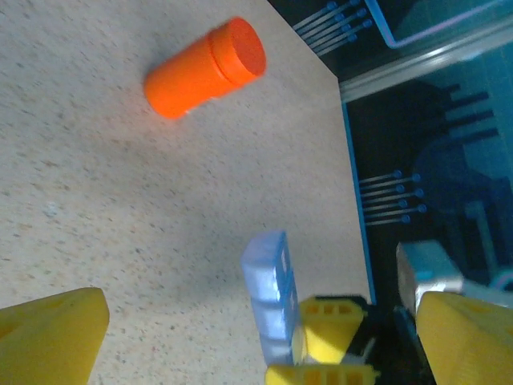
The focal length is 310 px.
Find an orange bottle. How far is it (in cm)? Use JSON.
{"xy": [204, 70], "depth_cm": 25.2}
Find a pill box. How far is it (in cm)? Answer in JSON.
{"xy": [268, 293], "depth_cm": 17.2}
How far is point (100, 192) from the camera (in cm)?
24.2
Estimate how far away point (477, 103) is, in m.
0.675
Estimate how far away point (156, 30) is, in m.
0.325
